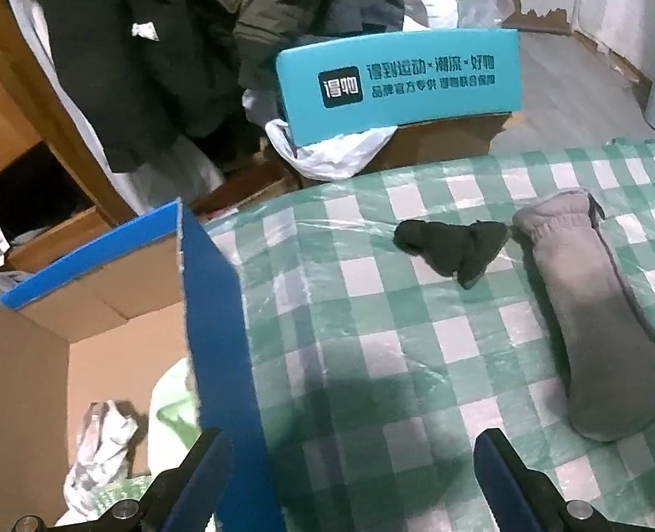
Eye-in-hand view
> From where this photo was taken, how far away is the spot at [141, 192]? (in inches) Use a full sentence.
The spot at [141, 192] lies at roughly 26.3 inches from the camera.
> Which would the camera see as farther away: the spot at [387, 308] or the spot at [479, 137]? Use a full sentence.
When the spot at [387, 308] and the spot at [479, 137] are compared by camera distance, the farther is the spot at [479, 137].
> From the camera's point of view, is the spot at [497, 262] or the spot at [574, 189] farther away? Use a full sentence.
Comparing how far the spot at [574, 189] and the spot at [497, 262] are from the camera, the farther is the spot at [497, 262].
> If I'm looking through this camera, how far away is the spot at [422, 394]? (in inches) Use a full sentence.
The camera's distance to the spot at [422, 394] comes out to 10.1 inches.
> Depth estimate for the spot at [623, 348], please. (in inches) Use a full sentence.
In this image, the depth of the spot at [623, 348] is roughly 8.8 inches.
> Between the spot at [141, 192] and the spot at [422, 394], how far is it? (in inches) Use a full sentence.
The distance from the spot at [422, 394] to the spot at [141, 192] is 25.3 inches.
